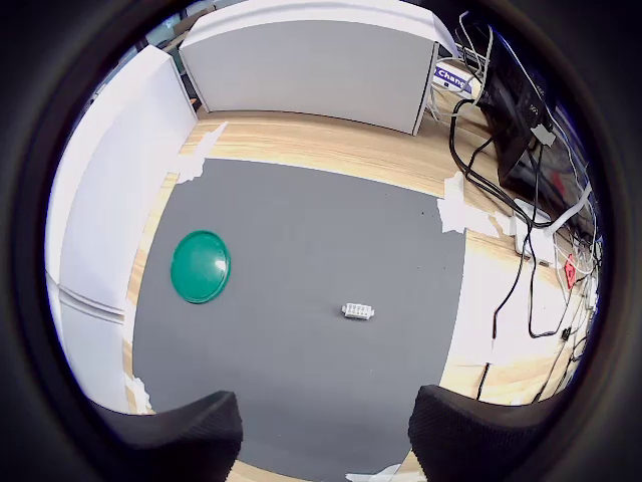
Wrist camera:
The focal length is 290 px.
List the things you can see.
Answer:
A grey mat, a green disc, a small white part, white tape, white panels, cables, a wooden surface and two dark gripper fingers.
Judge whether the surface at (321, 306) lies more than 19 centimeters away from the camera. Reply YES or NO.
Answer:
YES
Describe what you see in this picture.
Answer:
A fisheye view from above shows a grey mat taped to a wooden surface, with a round green object and a small white part on it, white panels behind and to the left, and cables on the right.
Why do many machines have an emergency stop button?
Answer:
It lets someone shut the machine down quickly if something goes wrong.
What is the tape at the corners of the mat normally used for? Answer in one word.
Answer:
Sticking
